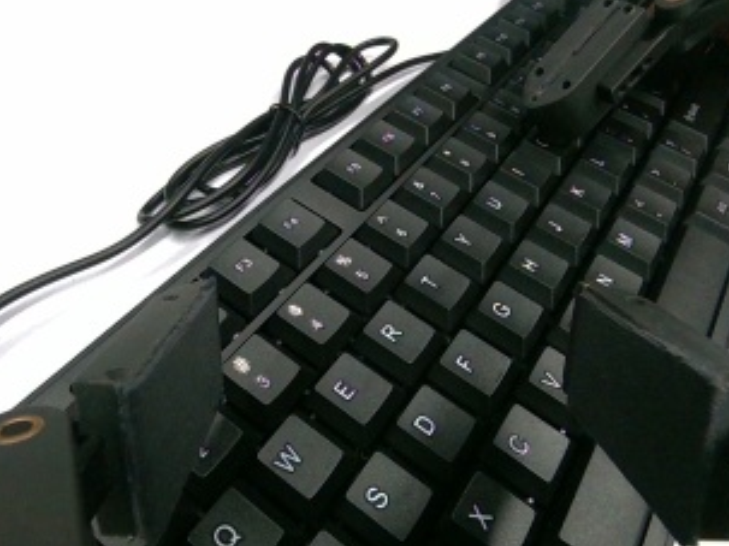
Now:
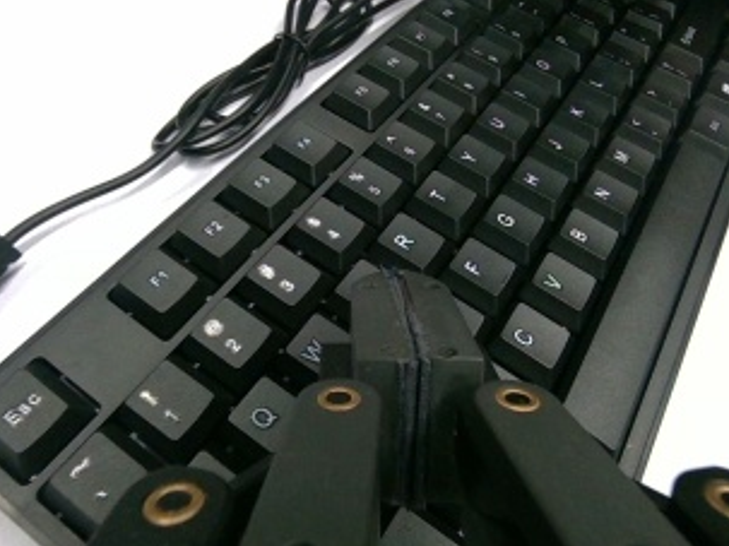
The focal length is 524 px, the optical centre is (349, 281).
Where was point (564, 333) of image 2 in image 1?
[563, 439]
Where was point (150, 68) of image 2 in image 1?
[144, 136]
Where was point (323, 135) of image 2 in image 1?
[312, 215]
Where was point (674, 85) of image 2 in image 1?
[679, 164]
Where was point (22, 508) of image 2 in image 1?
out of view
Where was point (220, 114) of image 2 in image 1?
[210, 186]
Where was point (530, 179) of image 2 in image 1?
[528, 264]
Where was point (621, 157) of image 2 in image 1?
[625, 241]
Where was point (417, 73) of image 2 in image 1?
[412, 149]
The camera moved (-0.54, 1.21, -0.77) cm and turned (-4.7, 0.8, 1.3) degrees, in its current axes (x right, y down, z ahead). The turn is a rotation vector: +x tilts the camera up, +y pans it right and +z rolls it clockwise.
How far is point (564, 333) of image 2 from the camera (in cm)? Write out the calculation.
Same point in image 1: (563, 439)
Lens distortion: small
With the camera's turn undone = (563, 439) rotated by (4.7, -0.8, -1.3) degrees = (553, 388)
Parallax in y = 388 - 333 = 55 px
Pixels from centre = 388 - 281 = 107 px
Depth = (focal length * move down - pixels from centre * move ahead) / parallax = (524 * 1.21 - 107 * (-0.77)) / 55 = (634.04 - (-82.39)) / 55 = 716.43 / 55 = 13.0 cm
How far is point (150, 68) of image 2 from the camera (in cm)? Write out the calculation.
Same point in image 1: (144, 136)
Lens distortion: small
With the camera's turn undone = (144, 136) rotated by (4.7, -0.8, -1.3) degrees = (126, 93)
Parallax in y = 93 - 68 = 25 px
Pixels from centre = 93 - 281 = -188 px
Depth = (focal length * move down - pixels from centre * move ahead) / parallax = (524 * 1.21 - (-188) * (-0.77)) / 25 = (634.04 - 144.76) / 25 = 489.28 / 25 = 19.6 cm
